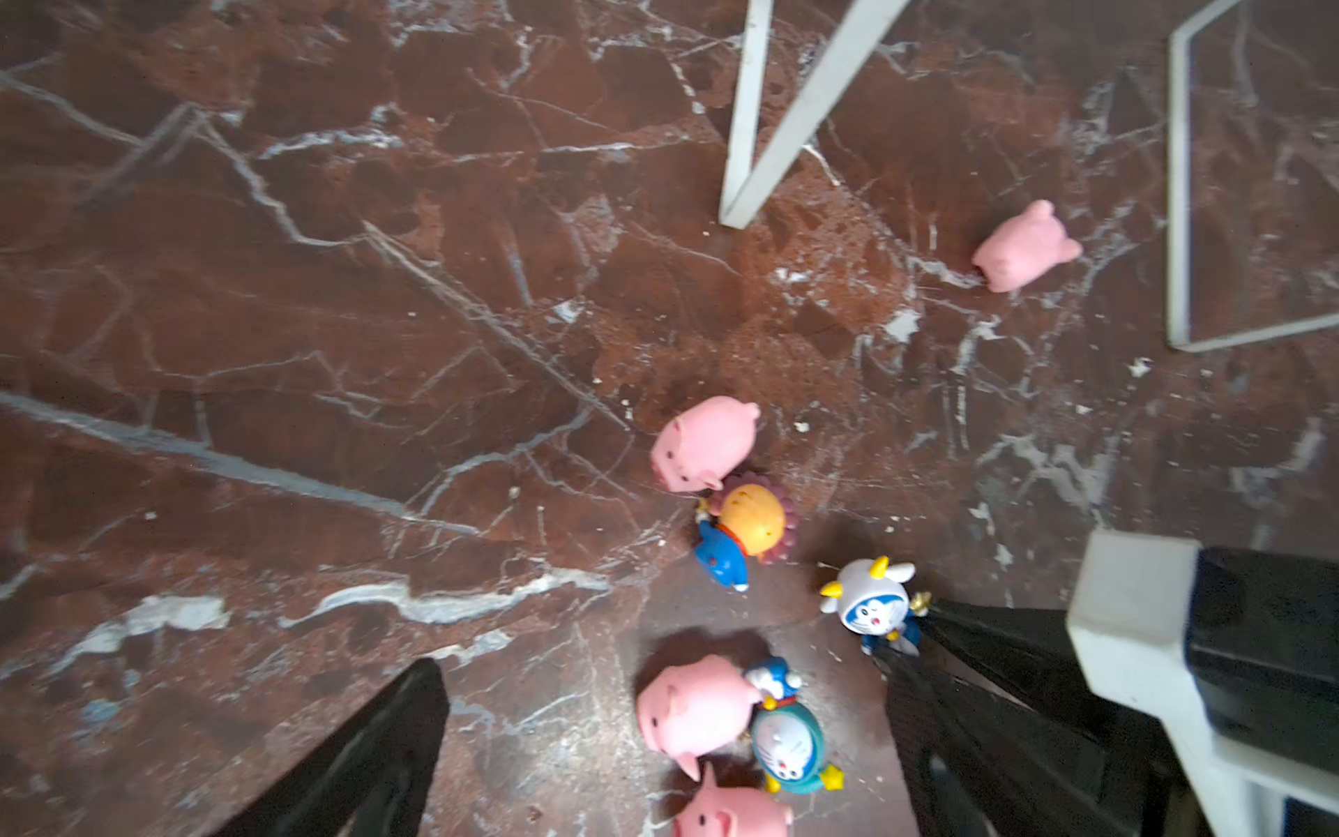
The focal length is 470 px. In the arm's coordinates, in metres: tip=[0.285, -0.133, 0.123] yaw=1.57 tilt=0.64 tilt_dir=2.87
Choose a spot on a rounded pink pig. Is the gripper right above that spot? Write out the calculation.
Rounded pink pig: at (704, 443)
Going straight down, the gripper lands at: (611, 580)
Error right in the picture ≈ 0.035 m
Error up in the picture ≈ 0.055 m
Picture right, in the arm's axes = (cos(yaw), sin(yaw)) = (cos(1.57), sin(1.57)) = (0.001, 1.000)
Picture up, in the arm's axes = (-sin(yaw), cos(yaw)) = (-1.000, 0.001)
Move = error right · picture right + error up · picture up = 0.035 · (0.001, 1.000) + 0.055 · (-1.000, 0.001) = (-0.055, 0.035) m
Goal = tip + move = (0.285, -0.133) + (-0.055, 0.035) = (0.230, -0.098) m
Length of the move = √((-0.055)² + 0.035²) = 0.065 m
Lined up (within 0.02 m)? 0.065 ≥ 0.02, so no
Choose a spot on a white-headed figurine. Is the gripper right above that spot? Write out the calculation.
White-headed figurine: at (867, 597)
Going straight down, the gripper lands at: (611, 580)
Error right in the picture ≈ 0.104 m
Error up in the picture ≈ -0.006 m
Picture right, in the arm's axes = (cos(yaw), sin(yaw)) = (cos(1.57), sin(1.57)) = (0.001, 1.000)
Picture up, in the arm's axes = (-sin(yaw), cos(yaw)) = (-1.000, 0.001)
Move = error right · picture right + error up · picture up = 0.104 · (0.001, 1.000) + (-0.006) · (-1.000, 0.001) = (0.006, 0.104) m
Goal = tip + move = (0.285, -0.133) + (0.006, 0.104) = (0.291, -0.029) m
Length of the move = √(0.006² + 0.104²) = 0.104 m
Lined up (within 0.02 m)? 0.104 ≥ 0.02, so no
